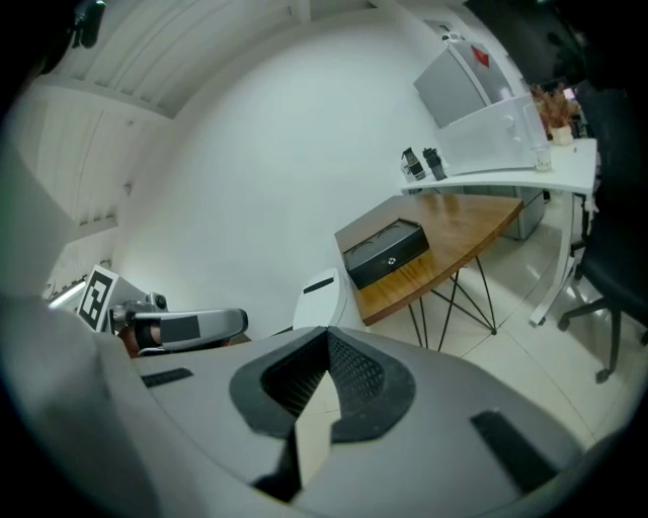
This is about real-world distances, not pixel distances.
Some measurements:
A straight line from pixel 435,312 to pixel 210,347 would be 121.7cm long.
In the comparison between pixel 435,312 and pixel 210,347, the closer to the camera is pixel 210,347.
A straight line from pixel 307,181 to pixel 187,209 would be 121.3cm long.
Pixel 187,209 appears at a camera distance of 117.2cm.
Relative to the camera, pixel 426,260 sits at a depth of 36.1cm.
